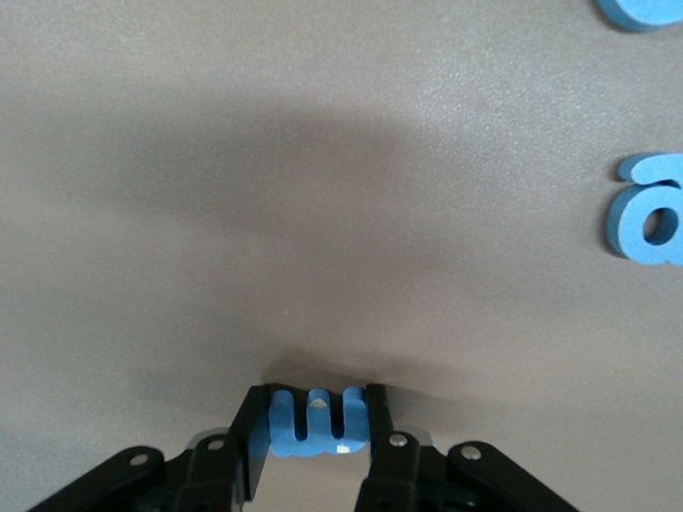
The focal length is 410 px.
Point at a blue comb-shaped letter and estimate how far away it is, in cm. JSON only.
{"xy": [326, 437], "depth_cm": 14.1}
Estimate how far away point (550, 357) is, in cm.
14.3
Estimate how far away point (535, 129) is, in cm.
12.3
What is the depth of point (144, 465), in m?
0.105
